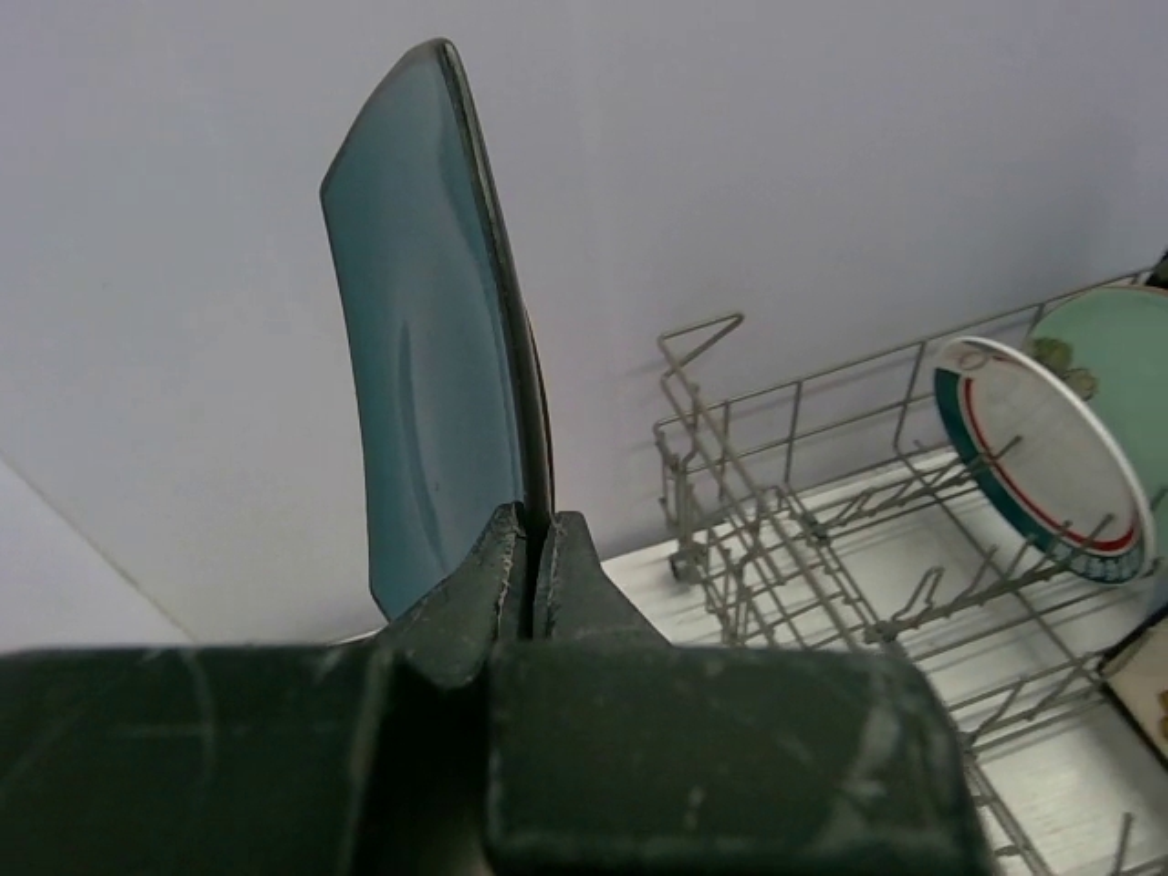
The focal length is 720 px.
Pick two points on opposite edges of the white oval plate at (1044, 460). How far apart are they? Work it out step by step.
Real span ≈ 19.3 cm
Edge pixels: (950, 342), (1137, 576)
Span in pixels = √((1137 − 950)² + (576 − 342)²) = 300 px
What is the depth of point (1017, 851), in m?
0.43
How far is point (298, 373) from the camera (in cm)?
44.3
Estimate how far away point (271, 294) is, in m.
0.41
